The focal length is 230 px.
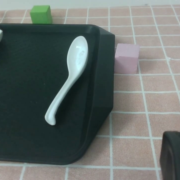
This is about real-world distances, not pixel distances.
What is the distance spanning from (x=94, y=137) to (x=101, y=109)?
0.031 meters

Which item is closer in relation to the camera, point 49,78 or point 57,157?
point 57,157

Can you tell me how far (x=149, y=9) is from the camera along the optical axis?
51.2cm

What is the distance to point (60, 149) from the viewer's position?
26.0cm

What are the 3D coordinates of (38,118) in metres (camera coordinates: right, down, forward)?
(-0.068, 0.038, 0.295)

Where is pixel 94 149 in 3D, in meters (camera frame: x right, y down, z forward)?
(0.005, 0.068, 0.260)

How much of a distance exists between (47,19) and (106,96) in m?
0.258

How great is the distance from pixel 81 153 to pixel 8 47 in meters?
0.270

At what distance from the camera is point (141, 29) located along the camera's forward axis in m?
0.453

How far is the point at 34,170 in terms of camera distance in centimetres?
24.3

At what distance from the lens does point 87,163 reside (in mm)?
247

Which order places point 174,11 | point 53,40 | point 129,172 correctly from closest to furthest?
point 129,172, point 53,40, point 174,11

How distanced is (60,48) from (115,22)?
5.53 inches

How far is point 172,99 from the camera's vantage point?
0.313 metres

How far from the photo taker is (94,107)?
26.4 centimetres

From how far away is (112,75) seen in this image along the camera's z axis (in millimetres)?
304

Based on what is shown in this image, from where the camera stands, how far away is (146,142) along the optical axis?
265 mm

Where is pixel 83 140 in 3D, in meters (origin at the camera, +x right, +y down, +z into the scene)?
(-0.008, 0.059, 0.267)

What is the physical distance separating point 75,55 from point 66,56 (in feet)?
0.117

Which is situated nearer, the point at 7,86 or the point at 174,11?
the point at 7,86

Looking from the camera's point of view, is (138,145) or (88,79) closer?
(138,145)

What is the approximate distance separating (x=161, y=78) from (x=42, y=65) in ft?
0.621

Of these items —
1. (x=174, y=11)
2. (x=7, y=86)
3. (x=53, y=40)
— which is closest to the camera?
(x=7, y=86)
